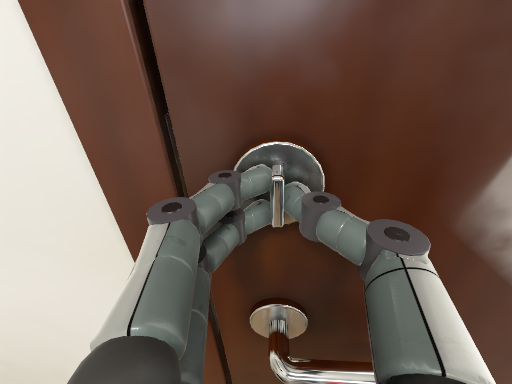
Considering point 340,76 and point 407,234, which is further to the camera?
point 340,76

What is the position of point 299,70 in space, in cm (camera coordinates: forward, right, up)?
(11.0, 2.2, 6.3)

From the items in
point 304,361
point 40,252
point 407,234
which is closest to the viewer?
point 407,234

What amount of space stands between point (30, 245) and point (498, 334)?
0.435 metres

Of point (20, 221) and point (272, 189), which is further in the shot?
point (20, 221)

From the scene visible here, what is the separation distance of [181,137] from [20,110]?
10.1 centimetres

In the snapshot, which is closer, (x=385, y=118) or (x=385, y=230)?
(x=385, y=230)

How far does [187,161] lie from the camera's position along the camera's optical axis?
139mm

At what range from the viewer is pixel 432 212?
0.471 ft

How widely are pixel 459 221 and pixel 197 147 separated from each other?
0.182m

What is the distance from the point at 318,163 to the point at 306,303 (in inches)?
5.53

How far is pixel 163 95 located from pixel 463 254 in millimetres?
238

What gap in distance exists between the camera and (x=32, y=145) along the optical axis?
0.469 feet

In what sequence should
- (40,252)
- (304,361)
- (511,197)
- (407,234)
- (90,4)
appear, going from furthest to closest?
(40,252), (304,361), (511,197), (90,4), (407,234)

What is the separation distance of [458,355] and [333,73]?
115 mm

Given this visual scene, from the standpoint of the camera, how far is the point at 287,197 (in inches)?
4.51

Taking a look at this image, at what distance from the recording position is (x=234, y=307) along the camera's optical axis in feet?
0.683

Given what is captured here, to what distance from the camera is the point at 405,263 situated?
6.4 cm

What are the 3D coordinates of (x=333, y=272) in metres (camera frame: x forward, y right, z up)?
(0.176, 0.064, -0.067)

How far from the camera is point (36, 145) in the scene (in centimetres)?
14.3

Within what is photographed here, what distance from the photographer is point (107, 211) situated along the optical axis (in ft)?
0.541

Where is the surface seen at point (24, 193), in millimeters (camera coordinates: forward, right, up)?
(162, -176, -1)

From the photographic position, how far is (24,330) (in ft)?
0.863
